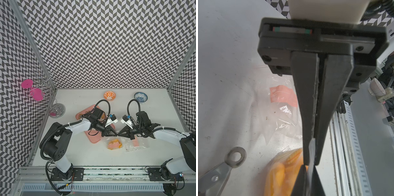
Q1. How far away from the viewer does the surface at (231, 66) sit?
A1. 21.9 cm

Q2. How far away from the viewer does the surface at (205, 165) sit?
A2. 13.6 cm

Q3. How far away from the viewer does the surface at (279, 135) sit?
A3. 20.6 cm

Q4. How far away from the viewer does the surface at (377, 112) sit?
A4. 56.1 cm

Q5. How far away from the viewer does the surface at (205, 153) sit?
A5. 14.2 cm

